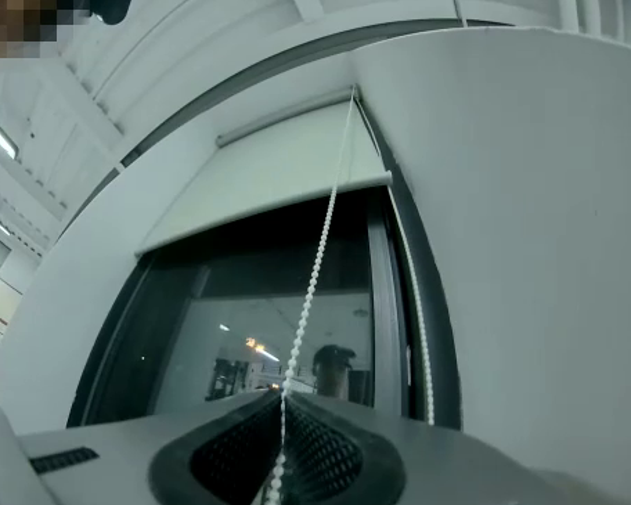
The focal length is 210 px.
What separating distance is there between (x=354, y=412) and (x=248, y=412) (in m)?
0.044

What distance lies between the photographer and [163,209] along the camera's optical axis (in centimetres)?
70.3

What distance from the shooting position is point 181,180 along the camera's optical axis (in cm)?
81.0

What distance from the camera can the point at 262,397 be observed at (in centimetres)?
8.0

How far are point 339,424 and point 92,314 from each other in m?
0.740

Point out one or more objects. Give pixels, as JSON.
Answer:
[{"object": "blind", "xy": [266, 184]}, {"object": "bead chain", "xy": [314, 260]}]

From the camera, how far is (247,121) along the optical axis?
106.1 cm

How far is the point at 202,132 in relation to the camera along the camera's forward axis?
0.968 m

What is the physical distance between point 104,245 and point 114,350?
0.333 meters

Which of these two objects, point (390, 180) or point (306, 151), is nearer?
point (390, 180)

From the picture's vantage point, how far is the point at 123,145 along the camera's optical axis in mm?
1274

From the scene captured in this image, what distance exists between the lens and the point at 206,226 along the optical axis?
0.493m

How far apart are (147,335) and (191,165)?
806mm

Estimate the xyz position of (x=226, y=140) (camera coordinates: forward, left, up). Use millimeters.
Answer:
(1057, 477, 647)

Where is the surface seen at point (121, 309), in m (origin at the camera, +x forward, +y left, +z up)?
(0.464, 0.600, -0.161)

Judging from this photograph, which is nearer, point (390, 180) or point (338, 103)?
point (390, 180)

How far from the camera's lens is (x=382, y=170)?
1.349ft
